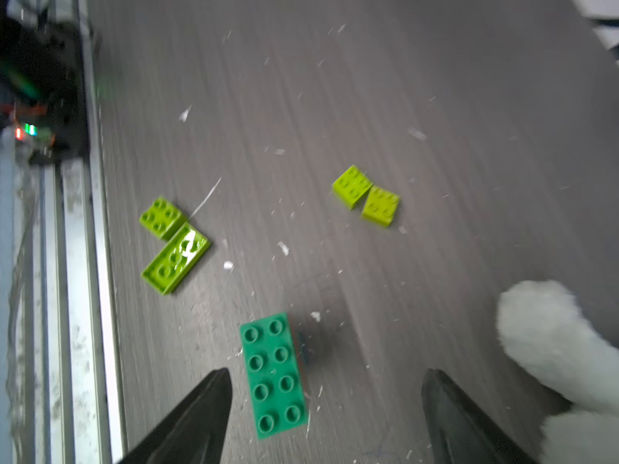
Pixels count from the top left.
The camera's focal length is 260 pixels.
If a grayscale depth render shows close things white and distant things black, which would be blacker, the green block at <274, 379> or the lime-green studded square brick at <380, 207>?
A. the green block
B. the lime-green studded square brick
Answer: B. the lime-green studded square brick
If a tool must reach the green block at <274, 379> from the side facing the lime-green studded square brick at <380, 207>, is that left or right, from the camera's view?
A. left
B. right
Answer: B. right
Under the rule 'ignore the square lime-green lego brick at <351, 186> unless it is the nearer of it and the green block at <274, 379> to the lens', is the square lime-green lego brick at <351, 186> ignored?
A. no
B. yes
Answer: B. yes
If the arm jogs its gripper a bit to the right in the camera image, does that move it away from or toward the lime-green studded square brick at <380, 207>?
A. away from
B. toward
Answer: B. toward
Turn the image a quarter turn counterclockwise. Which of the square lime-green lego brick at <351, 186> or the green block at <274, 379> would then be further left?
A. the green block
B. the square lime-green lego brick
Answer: B. the square lime-green lego brick
